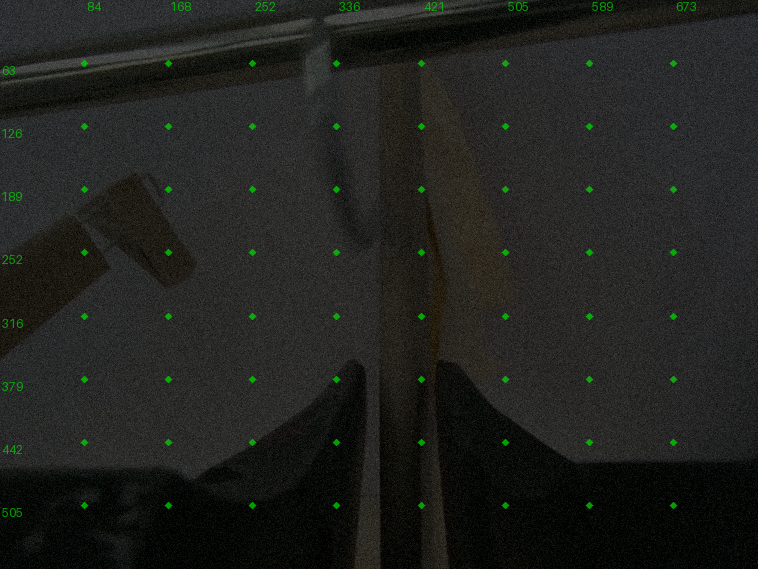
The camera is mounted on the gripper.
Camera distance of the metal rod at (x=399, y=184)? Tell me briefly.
Close to 13.6 centimeters.

